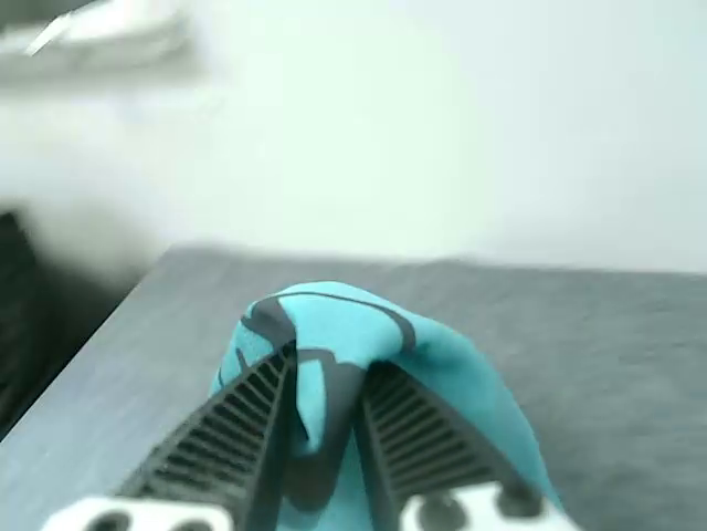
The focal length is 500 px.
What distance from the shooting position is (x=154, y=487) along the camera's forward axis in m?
0.08

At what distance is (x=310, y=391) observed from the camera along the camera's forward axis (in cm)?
11.6

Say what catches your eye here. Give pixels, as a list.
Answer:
- teal shirt [452,371]

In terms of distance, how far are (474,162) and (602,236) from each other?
0.15m

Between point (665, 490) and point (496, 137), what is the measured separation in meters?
0.30

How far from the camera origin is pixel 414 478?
0.08m

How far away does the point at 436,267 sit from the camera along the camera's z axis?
55.2cm

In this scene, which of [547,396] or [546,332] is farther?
[546,332]

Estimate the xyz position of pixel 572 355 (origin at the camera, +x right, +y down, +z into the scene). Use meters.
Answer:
(0.191, 0.077, 0.432)

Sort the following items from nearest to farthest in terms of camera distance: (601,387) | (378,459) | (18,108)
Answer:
(378,459) < (601,387) < (18,108)

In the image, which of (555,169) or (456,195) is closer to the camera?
(555,169)

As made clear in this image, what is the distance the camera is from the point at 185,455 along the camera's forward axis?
0.09m

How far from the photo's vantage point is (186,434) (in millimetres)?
93

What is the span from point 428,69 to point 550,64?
0.310 feet

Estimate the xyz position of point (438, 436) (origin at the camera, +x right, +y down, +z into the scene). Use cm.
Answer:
(1.6, 3.1, 9.3)

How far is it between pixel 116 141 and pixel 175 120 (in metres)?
0.09

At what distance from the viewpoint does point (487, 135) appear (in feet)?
1.44

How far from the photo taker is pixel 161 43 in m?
0.43
